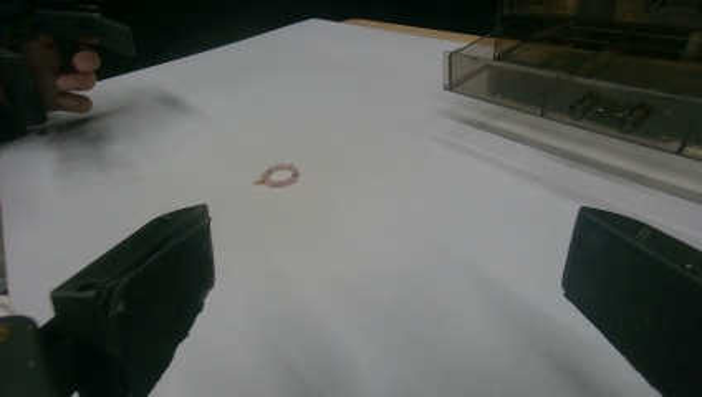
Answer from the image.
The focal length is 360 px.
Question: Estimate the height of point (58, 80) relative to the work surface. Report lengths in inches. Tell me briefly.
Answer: It's 2.0 inches up.

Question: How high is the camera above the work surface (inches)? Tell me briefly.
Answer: The camera is at 5.8 inches.

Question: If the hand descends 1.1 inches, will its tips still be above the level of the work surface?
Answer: Yes

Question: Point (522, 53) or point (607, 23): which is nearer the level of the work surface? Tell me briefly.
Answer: Point (522, 53) is lower.

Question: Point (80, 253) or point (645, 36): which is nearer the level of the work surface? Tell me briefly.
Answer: Point (80, 253) is lower.

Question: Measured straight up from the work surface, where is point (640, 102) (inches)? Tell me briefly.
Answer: It's 2.2 inches up.

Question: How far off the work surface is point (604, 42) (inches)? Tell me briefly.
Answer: It's 2.3 inches up.

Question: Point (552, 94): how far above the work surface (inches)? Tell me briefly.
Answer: It's 1.9 inches up.

